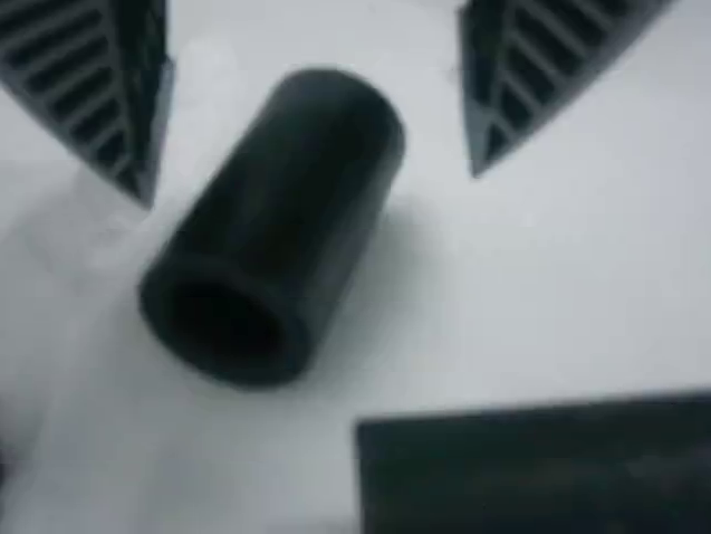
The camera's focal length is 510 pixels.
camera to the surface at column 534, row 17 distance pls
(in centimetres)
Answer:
6.3 centimetres or so.
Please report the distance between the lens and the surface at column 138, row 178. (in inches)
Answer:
The surface at column 138, row 178 sits about 3.3 inches away.
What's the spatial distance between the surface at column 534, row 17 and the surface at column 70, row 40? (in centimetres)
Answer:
It's about 6.1 centimetres.
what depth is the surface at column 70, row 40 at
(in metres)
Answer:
0.068 metres, roughly.
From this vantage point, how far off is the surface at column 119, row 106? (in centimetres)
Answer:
7.6 centimetres from the camera.
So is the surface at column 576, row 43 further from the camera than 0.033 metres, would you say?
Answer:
Yes.
